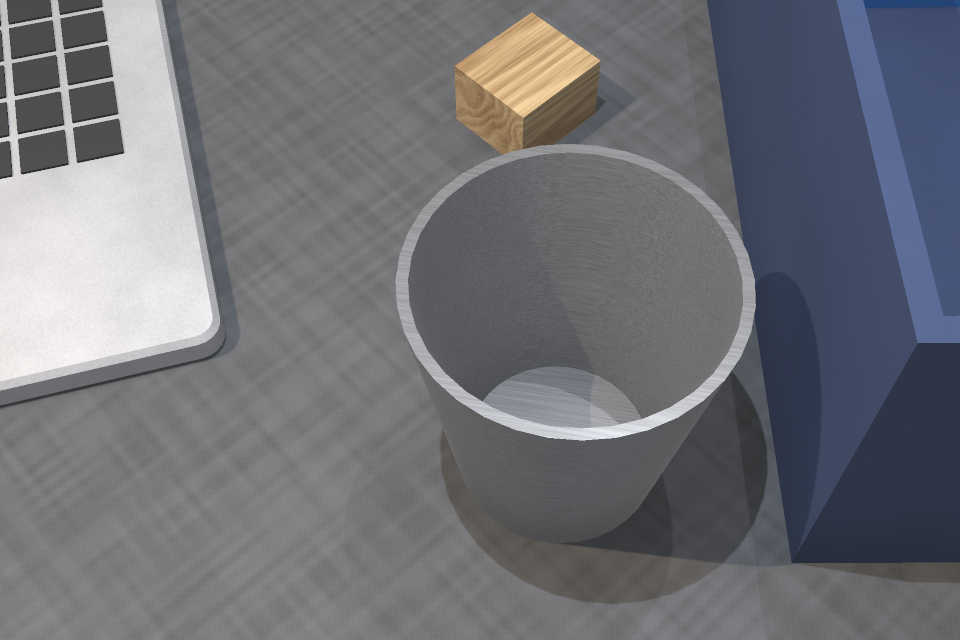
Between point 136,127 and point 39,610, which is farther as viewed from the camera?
point 136,127

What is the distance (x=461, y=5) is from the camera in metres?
0.466

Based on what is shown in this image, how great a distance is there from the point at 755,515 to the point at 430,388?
0.392ft

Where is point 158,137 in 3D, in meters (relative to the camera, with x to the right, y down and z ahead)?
(-0.113, -0.064, 0.414)

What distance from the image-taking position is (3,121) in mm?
418

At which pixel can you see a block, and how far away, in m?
(526, 87), 0.405 m

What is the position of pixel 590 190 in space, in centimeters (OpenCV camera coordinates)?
(2.9, -3.5, 31.5)

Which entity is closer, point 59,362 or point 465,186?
point 465,186

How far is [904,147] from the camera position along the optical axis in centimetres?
42.1

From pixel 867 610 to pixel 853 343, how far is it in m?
0.094

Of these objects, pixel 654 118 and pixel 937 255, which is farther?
pixel 654 118

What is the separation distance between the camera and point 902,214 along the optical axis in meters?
0.257

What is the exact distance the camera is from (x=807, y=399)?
0.322 m

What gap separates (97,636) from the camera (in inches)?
12.99

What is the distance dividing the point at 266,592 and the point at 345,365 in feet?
0.253

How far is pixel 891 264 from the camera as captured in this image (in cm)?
25.4

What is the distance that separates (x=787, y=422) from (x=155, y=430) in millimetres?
191

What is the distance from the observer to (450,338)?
328 millimetres
